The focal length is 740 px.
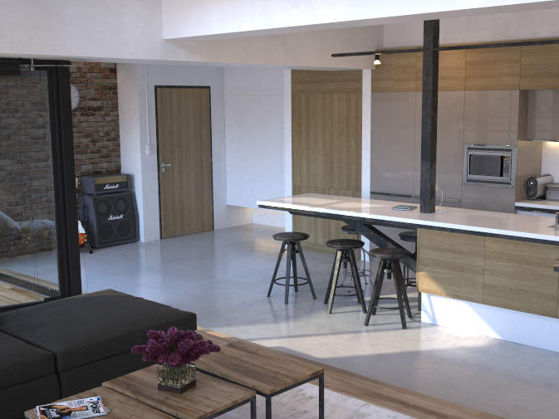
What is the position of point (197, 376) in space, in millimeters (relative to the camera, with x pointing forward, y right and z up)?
(3645, -408, -828)

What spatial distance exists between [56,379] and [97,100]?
21.1ft

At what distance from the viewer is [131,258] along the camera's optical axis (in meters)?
9.10

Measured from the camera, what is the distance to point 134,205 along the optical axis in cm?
1010

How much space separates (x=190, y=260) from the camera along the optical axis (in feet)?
29.2

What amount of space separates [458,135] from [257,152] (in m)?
3.60

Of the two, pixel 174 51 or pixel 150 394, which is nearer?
pixel 150 394

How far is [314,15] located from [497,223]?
7.47 ft

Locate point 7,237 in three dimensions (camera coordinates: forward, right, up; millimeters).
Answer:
(6090, -2237, -233)

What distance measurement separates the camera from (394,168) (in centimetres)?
838

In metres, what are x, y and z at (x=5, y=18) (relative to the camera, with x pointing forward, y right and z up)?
(5.20, -1.92, 1.34)

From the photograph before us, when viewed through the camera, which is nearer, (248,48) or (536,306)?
(536,306)

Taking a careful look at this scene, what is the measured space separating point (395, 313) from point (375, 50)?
3.26 metres

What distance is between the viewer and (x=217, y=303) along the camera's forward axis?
277 inches

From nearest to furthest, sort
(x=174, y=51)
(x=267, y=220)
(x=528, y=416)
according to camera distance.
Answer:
(x=528, y=416) < (x=174, y=51) < (x=267, y=220)

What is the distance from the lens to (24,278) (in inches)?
244

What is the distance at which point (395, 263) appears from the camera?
622 cm

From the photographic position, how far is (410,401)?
4.17 meters

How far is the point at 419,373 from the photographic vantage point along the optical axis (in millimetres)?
5144

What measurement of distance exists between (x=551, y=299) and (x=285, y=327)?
2.16 meters

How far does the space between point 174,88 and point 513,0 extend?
6.77m

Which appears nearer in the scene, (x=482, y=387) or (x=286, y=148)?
(x=482, y=387)

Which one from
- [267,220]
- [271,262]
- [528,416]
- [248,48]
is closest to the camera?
[528,416]
